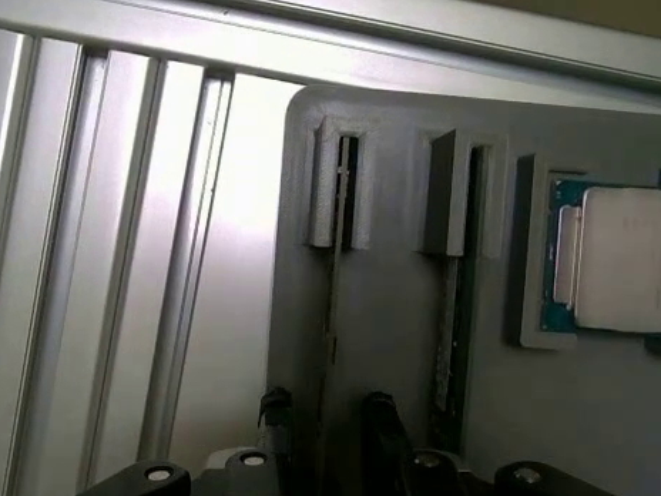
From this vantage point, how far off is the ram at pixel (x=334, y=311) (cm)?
~16.2 cm
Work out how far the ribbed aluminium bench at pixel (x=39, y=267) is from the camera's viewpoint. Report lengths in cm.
~17.2 cm
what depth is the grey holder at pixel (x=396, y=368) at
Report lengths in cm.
~17.5 cm
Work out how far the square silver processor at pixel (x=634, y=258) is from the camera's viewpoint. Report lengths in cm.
~17.1 cm
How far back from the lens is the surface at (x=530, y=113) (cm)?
~18.0 cm
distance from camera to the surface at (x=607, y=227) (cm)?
~16.9 cm
